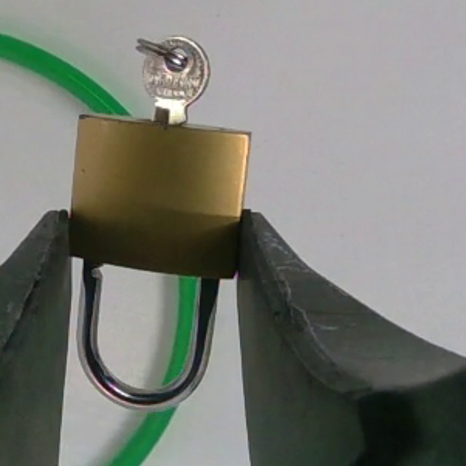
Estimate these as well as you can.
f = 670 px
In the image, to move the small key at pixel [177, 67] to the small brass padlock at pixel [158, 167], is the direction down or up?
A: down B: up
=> A
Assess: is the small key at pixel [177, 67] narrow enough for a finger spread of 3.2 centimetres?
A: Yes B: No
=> A
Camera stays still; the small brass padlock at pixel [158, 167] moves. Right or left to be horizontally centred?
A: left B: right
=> B
